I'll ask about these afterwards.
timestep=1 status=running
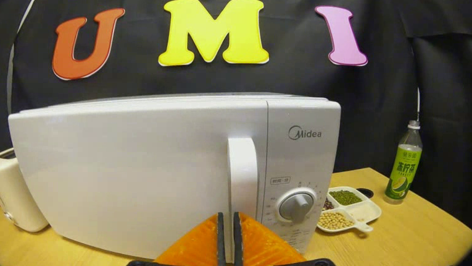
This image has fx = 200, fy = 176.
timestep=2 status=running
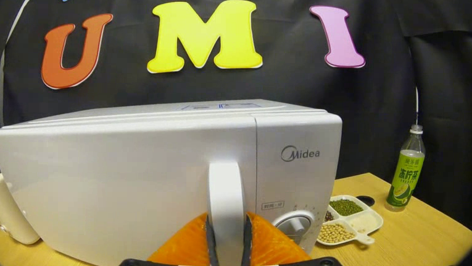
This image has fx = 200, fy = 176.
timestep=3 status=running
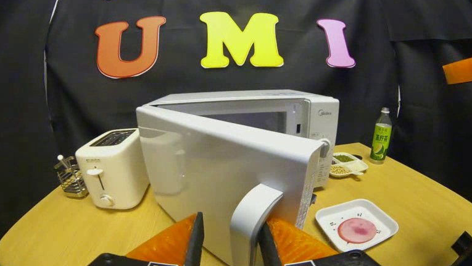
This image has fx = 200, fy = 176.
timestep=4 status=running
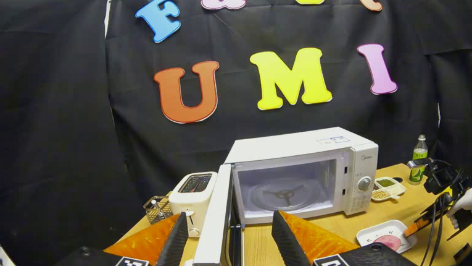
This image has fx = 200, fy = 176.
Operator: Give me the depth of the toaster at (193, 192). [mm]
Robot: Close to 492 millimeters.
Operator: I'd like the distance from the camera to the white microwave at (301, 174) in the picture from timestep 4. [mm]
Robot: Around 639 millimeters.
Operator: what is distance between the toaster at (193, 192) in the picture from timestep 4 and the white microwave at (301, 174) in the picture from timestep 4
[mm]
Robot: Looks like 365 millimeters.
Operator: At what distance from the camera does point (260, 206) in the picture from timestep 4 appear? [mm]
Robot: Approximately 561 millimeters.
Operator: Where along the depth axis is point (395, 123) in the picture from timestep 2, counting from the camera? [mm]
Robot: 610 millimeters from the camera.
